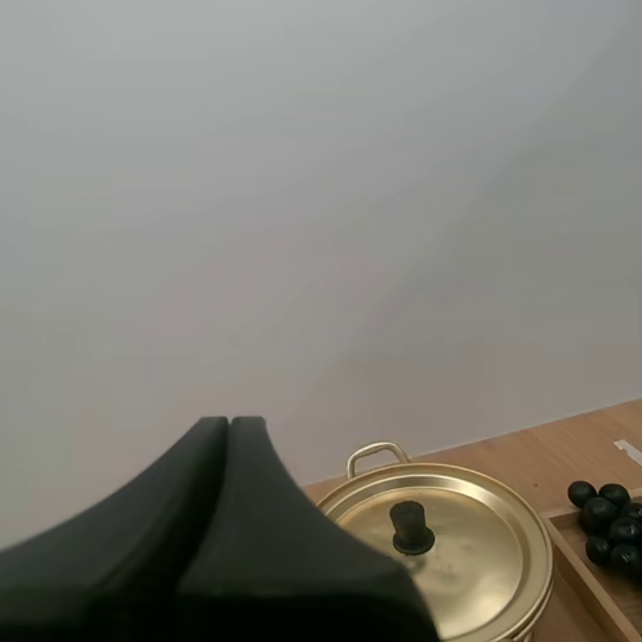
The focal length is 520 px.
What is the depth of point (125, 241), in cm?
47.4
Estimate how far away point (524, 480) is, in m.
0.486
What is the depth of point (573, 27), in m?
0.450
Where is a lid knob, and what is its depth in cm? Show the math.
Pixel: (415, 538)
Edges: (408, 500), (416, 554)
Apparent size = √((416 - 408)² + (554 - 500)²) = 55 px
True size ≈ 3.4 cm
Distance = focal length × true size / apparent size = 520 × 3.4 / 55 = 32.1 cm
